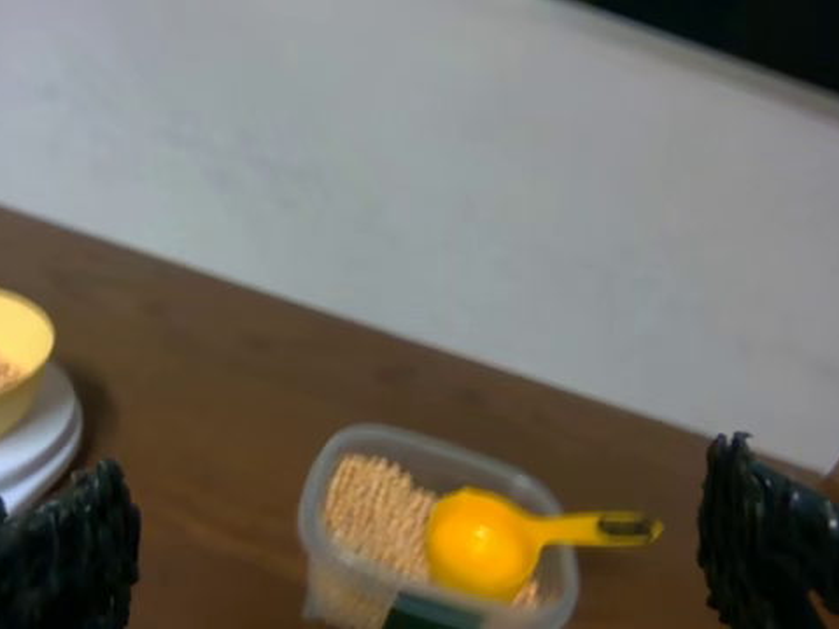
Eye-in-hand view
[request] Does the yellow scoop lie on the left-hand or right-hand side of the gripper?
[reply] Right
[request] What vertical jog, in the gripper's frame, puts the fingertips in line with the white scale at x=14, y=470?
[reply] Down: 5.4 in
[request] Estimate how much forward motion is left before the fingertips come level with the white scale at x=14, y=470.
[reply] 6.8 in
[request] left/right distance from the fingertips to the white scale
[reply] Left: 8.5 in
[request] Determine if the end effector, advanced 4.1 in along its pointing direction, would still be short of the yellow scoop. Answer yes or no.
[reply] Yes
